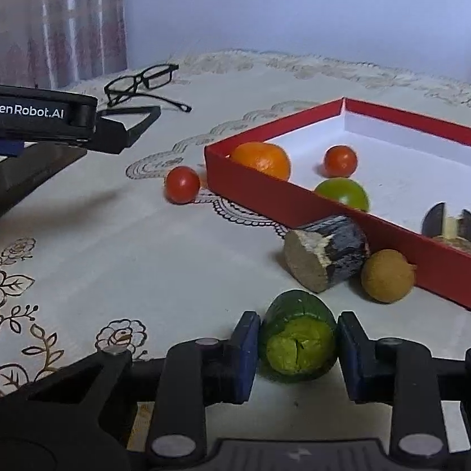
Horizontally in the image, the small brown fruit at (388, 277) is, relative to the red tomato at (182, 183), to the right.
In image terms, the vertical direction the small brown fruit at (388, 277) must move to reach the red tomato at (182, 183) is up.
